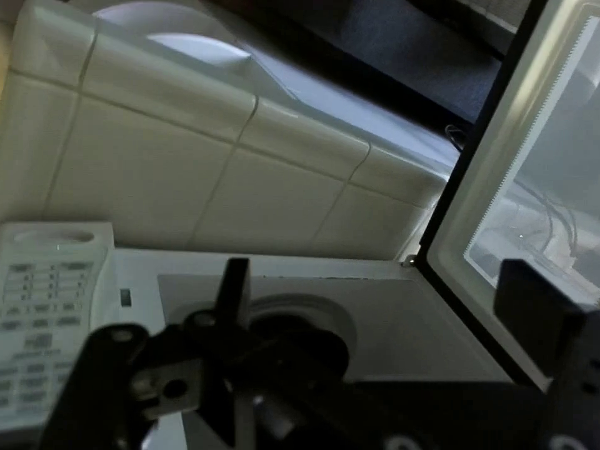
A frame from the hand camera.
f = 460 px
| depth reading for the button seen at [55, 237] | 41.0 cm |
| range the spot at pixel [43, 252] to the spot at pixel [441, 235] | 48.3 cm |
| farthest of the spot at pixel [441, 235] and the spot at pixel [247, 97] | the spot at pixel [441, 235] |
